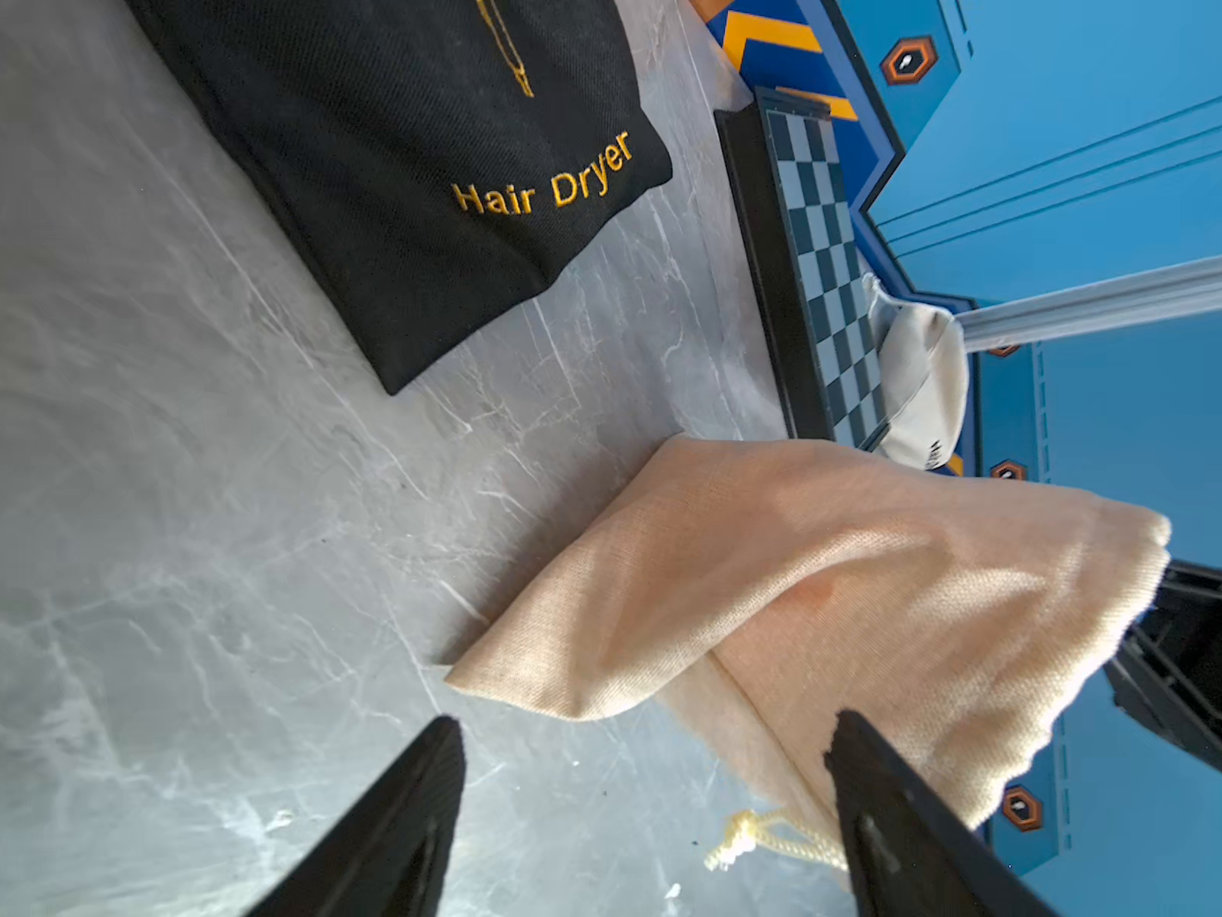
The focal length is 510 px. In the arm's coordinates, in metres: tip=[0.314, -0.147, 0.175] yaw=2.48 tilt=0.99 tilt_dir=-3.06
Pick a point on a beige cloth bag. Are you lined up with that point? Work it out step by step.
Beige cloth bag: at (791, 581)
Where the gripper would land if lowered vertically: (345, 628)
Gap right in the image ≈ 0.088 m
Gap up in the image ≈ 0.018 m
Image right, in the arm's axes = (cos(yaw), sin(yaw)) = (cos(2.48), sin(2.48)) = (-0.789, 0.614)
Image up, in the arm's axes = (-sin(yaw), cos(yaw)) = (-0.614, -0.789)
Move = gap right · image right + gap up · image up = 0.088 · (-0.789, 0.614) + 0.018 · (-0.614, -0.789) = (-0.080, 0.040) m
New position = tip + move = (0.314, -0.147) + (-0.080, 0.040) = (0.234, -0.107) m
Distance to move = √((-0.080)² + 0.040²) = 0.089 m
Lined up (within 0.02 m)? 0.089 ≥ 0.02, so no
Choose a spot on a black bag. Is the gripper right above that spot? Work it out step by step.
Black bag: at (440, 138)
Where the gripper would land if lowered vertically: (345, 628)
Gap right in the image ≈ 0.002 m
Gap up in the image ≈ 0.168 m
Image right, in the arm's axes = (cos(yaw), sin(yaw)) = (cos(2.48), sin(2.48)) = (-0.789, 0.614)
Image up, in the arm's axes = (-sin(yaw), cos(yaw)) = (-0.614, -0.789)
Move = gap right · image right + gap up · image up = 0.002 · (-0.789, 0.614) + 0.168 · (-0.614, -0.789) = (-0.105, -0.131) m
New position = tip + move = (0.314, -0.147) + (-0.105, -0.131) = (0.209, -0.278) m
Distance to move = √((-0.105)² + (-0.131)²) = 0.168 m
Lined up (within 0.02 m)? 0.168 ≥ 0.02, so no
